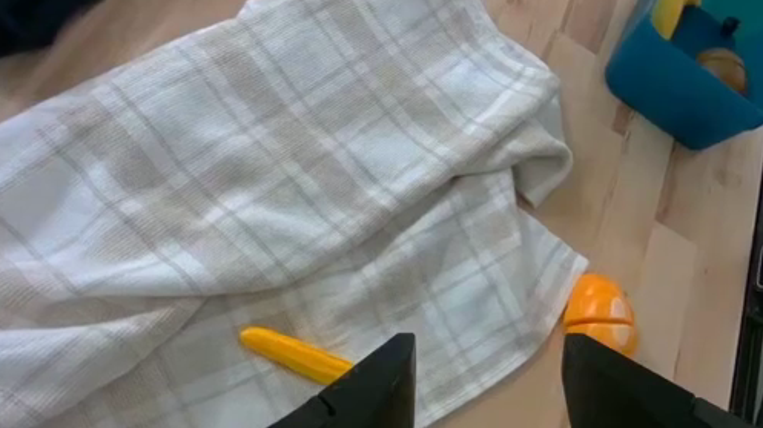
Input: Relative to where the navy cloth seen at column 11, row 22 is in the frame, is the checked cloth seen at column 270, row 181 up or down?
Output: down
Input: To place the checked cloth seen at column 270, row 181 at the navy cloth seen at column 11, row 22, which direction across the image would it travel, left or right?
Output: left
